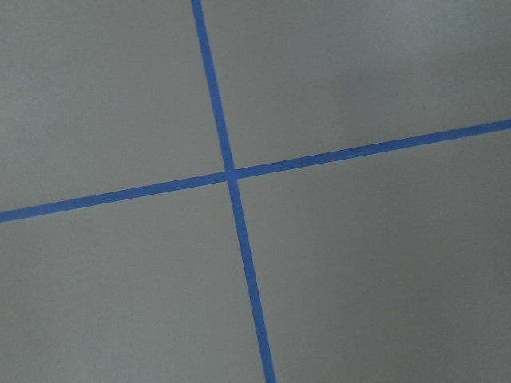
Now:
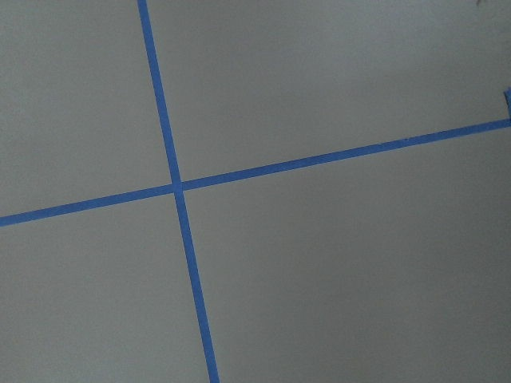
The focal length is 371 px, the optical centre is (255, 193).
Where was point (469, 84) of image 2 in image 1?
out of view
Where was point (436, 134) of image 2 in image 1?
out of view
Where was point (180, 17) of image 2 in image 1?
out of view
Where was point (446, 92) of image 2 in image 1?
out of view
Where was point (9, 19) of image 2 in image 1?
out of view
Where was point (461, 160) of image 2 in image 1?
out of view
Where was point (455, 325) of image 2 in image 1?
out of view
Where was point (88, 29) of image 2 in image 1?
out of view
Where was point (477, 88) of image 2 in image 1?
out of view
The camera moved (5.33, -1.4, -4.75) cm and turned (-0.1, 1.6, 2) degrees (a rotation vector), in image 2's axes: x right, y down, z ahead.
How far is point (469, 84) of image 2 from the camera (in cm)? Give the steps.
Same point in image 1: out of view, so can't triangulate
Depth ≈ 43.3 cm
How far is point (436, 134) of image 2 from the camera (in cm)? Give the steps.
Same point in image 1: out of view, so can't triangulate
Depth ≈ 42.7 cm
